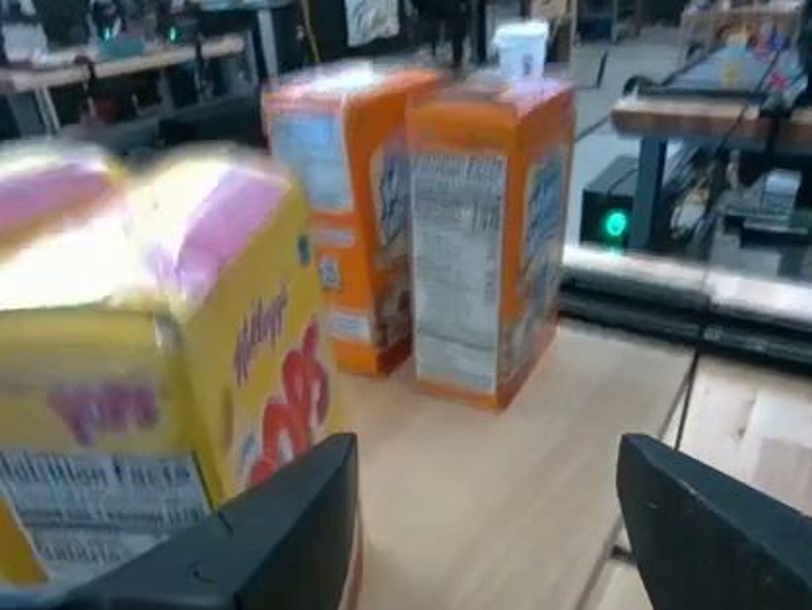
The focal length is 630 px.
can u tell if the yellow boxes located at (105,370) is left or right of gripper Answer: left
